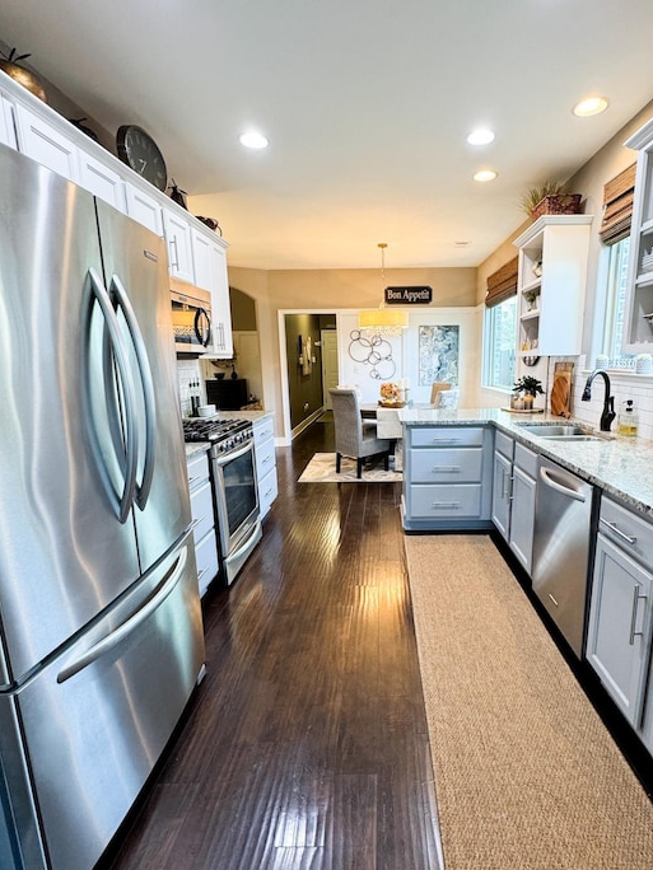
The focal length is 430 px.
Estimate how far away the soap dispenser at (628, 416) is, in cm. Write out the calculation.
Opposite edges: (630, 399), (627, 437)
True size: about 22.8 cm
Size in pixels = sqrt((630 - 627)^2 + (437 - 399)^2) = 38 px
Distance from the camera = focal length * true size / size in pixels = 430 * 22.8 / 38 = 258.0 cm
